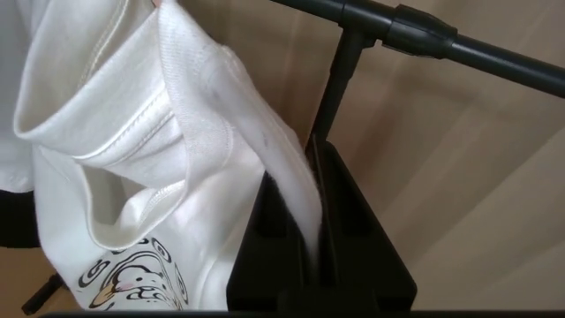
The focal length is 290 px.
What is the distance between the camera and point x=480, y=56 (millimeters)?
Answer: Depth: 210mm.
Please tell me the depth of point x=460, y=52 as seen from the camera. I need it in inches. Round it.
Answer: 8in or so.
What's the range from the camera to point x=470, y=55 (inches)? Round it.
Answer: It's about 8in away.
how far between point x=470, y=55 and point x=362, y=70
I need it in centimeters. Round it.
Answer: Around 32cm, point to point.
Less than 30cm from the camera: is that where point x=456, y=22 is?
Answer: no
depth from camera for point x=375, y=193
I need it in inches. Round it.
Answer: Close to 28in.
